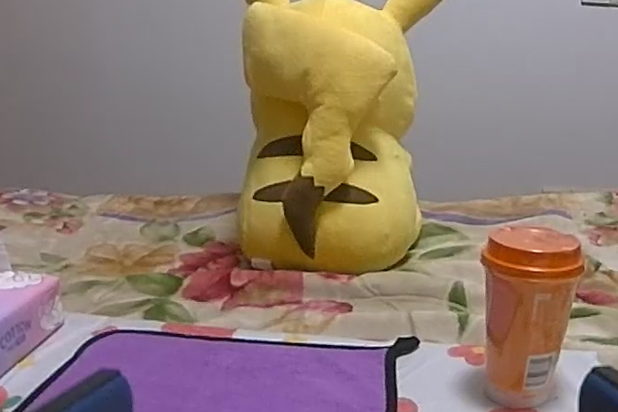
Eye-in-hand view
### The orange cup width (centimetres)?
Approx. 6.4 cm.

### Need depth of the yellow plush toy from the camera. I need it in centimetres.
Approx. 82.3 cm.

